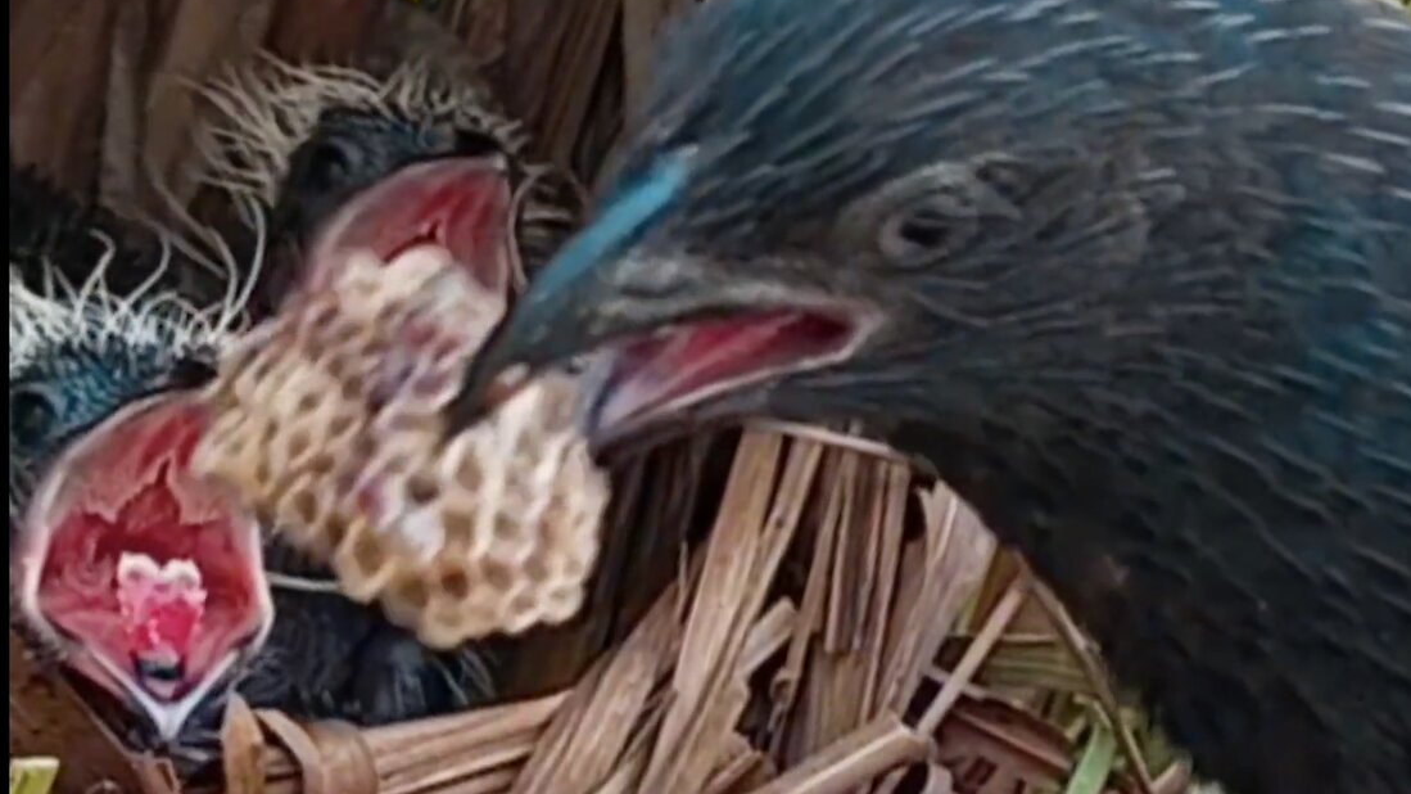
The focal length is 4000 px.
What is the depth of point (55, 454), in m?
0.395
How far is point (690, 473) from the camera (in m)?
0.405
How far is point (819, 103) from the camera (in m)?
0.292
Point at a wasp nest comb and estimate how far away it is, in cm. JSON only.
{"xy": [397, 459], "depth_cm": 39.8}
